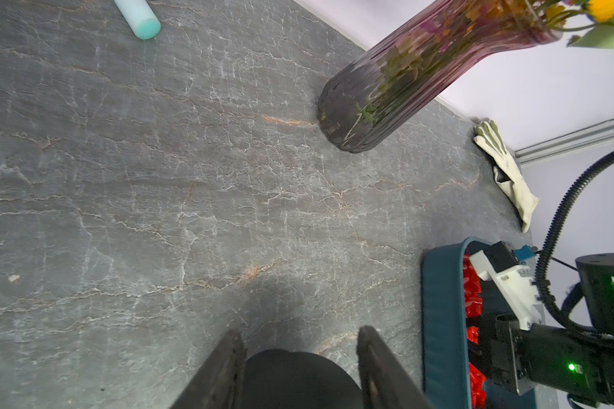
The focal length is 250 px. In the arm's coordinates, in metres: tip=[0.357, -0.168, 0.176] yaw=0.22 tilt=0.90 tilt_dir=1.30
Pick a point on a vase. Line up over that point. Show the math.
Vase: at (484, 20)
Where the gripper would land: (207, 308)
Gap right in the picture ≈ 0.140 m
Gap up in the picture ≈ 0.195 m
Picture right, in the arm's axes = (cos(yaw), sin(yaw)) = (cos(0.22), sin(0.22)) = (0.976, 0.218)
Picture up, in the arm's axes = (-sin(yaw), cos(yaw)) = (-0.218, 0.976)
Move = gap right × picture right + gap up × picture up = 0.140 × (0.976, 0.218) + 0.195 × (-0.218, 0.976) = (0.094, 0.221) m
Target = tip + move = (0.357, -0.168) + (0.094, 0.221) = (0.451, 0.053) m
Distance to move = √(0.094² + 0.221²) = 0.240 m
Lined up before moving (within 0.02 m)? 0.240 ≥ 0.02, so no
